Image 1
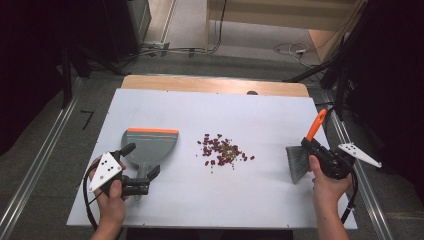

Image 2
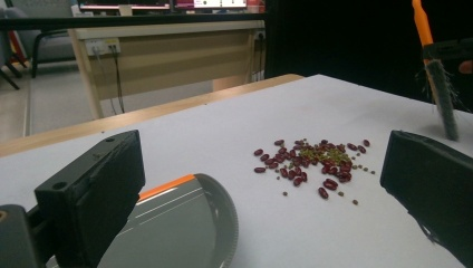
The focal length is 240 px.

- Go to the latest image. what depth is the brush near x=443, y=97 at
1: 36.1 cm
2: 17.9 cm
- 1
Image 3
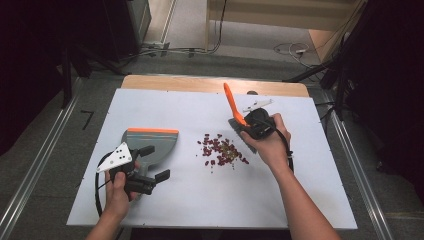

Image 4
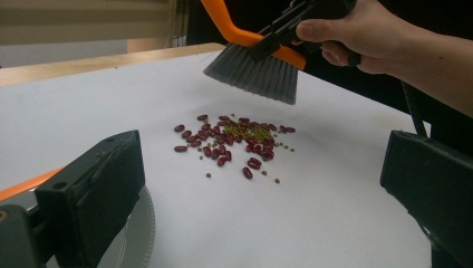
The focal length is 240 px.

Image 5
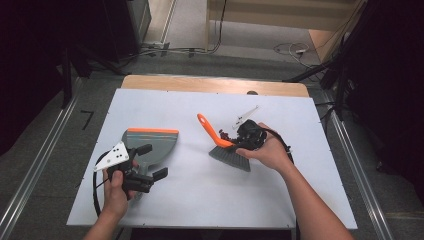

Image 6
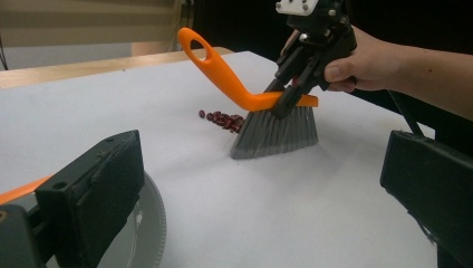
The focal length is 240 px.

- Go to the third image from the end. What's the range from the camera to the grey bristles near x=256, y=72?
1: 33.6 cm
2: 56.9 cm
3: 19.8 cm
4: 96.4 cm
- 1
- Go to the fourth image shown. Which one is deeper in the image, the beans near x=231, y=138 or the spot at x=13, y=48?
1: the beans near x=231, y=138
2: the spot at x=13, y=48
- 2
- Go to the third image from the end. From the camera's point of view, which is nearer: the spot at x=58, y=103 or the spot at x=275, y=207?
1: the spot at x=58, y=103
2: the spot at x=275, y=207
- 2
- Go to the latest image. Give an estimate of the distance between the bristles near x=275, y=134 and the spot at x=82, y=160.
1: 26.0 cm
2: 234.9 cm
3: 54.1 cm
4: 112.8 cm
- 1
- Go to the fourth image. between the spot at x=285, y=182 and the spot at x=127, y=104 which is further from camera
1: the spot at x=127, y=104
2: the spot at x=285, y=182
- 1
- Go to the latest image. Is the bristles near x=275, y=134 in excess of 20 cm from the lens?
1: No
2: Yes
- 2
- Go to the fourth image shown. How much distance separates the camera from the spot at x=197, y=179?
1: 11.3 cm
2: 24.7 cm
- 2
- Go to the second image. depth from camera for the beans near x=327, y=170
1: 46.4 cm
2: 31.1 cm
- 2
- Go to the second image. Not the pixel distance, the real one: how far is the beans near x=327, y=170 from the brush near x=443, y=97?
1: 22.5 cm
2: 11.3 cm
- 1
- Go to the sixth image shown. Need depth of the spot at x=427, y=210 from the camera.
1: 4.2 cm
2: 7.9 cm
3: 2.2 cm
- 2
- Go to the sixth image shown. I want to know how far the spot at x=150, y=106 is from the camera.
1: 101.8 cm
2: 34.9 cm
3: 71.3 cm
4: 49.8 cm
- 2
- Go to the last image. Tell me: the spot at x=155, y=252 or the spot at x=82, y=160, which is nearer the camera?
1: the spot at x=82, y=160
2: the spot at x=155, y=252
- 1
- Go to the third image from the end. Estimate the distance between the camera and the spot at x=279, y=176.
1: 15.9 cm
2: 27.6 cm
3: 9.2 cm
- 2
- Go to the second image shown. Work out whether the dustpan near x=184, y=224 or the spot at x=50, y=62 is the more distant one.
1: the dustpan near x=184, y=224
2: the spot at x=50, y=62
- 2
